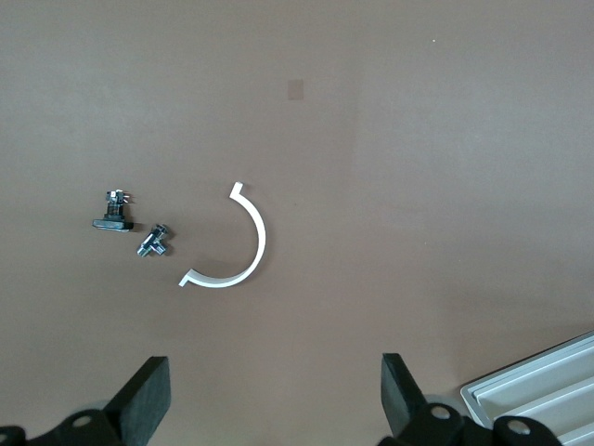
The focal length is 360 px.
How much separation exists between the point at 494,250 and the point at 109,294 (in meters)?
0.646

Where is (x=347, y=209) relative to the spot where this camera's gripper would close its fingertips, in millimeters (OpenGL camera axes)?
(86, 90, -409)

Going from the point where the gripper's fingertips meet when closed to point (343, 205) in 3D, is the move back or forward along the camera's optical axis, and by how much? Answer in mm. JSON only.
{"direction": "forward", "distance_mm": 408}

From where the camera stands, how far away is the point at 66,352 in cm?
63.9

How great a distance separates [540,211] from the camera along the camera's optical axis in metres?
0.559

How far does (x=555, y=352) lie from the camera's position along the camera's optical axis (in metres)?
0.578

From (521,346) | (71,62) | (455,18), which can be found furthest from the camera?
(521,346)

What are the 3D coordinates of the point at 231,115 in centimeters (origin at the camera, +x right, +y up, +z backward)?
(-10.6, 17.2, -55.6)

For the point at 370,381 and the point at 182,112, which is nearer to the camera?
the point at 182,112

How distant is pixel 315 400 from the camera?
24.93 inches

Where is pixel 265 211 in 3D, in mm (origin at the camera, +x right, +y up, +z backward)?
(-55, 25, -580)

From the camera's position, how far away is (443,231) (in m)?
0.572

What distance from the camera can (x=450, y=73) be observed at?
53.1cm

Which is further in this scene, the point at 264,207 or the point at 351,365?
the point at 351,365

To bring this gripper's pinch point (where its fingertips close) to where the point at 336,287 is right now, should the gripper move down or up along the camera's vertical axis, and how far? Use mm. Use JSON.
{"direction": "down", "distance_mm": 38}

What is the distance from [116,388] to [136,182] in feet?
1.238

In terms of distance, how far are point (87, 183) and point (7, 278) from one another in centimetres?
22.8

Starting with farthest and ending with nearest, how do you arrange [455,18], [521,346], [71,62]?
[521,346], [71,62], [455,18]

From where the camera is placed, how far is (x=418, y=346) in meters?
0.606

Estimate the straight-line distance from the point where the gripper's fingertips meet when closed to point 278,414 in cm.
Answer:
55.0

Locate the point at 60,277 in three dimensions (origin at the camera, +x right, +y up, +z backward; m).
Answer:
(-0.412, -0.087, -0.615)

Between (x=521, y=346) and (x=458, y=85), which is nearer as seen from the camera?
(x=458, y=85)

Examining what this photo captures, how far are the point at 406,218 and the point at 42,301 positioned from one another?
2.099 feet

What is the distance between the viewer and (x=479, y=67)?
1.729 feet

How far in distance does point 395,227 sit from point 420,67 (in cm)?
24.3

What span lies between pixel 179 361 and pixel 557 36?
0.785 meters

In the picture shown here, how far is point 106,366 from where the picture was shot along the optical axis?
64.0cm
